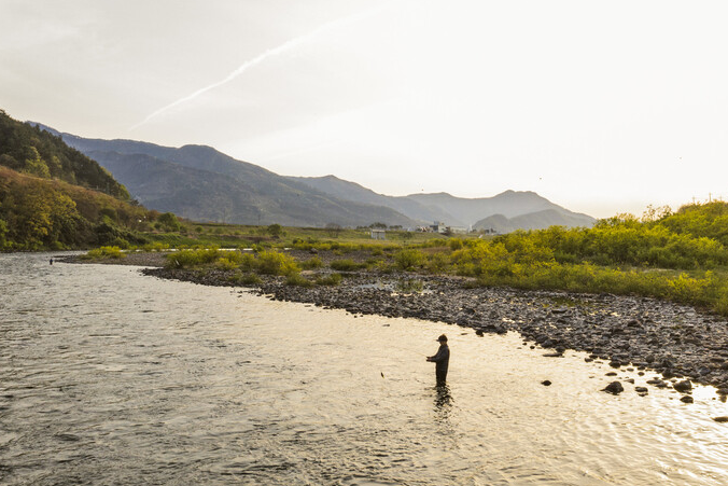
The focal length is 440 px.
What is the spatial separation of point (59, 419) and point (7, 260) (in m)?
71.2

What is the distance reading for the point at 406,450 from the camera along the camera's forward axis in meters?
10.2

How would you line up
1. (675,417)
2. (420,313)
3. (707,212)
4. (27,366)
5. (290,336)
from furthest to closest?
(707,212), (420,313), (290,336), (27,366), (675,417)

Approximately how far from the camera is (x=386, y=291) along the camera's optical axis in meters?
36.0

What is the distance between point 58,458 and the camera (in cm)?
950

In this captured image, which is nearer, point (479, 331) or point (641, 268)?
point (479, 331)

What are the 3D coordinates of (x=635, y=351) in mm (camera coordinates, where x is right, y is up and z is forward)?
(10633, -4270, 17456)

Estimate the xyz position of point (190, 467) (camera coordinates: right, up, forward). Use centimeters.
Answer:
(-372, -479, 935)

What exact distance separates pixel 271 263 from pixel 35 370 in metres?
32.5

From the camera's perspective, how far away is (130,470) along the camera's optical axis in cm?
914

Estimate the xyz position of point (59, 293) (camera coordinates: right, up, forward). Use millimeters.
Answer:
(-24145, -4037, 34321)

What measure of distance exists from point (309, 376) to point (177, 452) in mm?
5979

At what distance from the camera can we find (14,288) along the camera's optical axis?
36.4m

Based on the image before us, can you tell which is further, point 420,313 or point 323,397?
point 420,313

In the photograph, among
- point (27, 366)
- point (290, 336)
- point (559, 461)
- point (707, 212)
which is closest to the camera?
point (559, 461)

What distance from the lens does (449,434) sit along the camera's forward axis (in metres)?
11.0

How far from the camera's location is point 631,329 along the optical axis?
2084 cm

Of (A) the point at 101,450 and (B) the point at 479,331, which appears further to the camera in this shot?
(B) the point at 479,331

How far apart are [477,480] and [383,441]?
97.8 inches

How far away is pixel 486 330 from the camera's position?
22195 millimetres

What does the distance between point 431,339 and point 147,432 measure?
12.9 meters

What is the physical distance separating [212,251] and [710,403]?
5413 cm

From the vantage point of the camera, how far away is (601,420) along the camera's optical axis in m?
11.8
